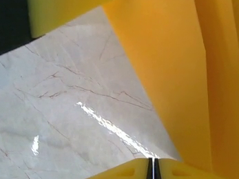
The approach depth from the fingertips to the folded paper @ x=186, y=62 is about 0.6 centimetres.
